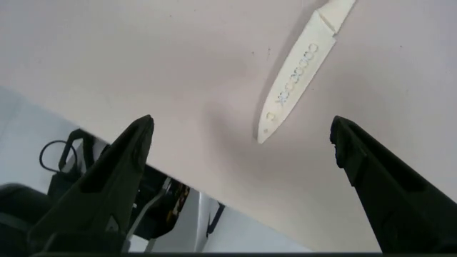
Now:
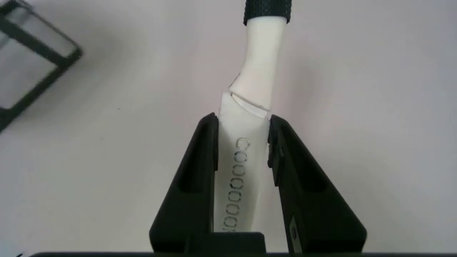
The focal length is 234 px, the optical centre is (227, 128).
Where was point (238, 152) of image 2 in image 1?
moved
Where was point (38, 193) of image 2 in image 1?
[48, 59]
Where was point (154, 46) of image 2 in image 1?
out of view
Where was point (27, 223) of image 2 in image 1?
[48, 92]
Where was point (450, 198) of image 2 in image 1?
out of view
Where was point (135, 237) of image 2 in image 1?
[169, 100]
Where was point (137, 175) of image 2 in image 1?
[160, 31]
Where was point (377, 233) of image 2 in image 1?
[430, 86]
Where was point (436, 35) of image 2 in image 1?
out of view
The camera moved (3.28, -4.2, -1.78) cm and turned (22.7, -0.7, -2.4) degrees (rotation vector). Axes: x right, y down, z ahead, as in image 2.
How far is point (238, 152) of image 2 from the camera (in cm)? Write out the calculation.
Same point in image 1: it moved, so can't triangulate
Depth ≈ 11.8 cm
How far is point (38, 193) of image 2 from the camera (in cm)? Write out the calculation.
Same point in image 1: (48, 59)
Lens distortion: small
With the camera's turn undone = (48, 59) rotated by (-22.7, 0.7, 2.4) degrees = (61, 147)
Disparity in y = 147 − 193 = -46 px
Pixels from centre = 147 − 128 = 19 px
Depth = (focal length × move down − pixels from centre × move ahead) ÷ disparity = (234 × (-4.2) − 19 × (-1.78)) ÷ (-46) = (-982.8 − (-33.82)) ÷ (-46) = -948.98 ÷ (-46) = 20.6 cm
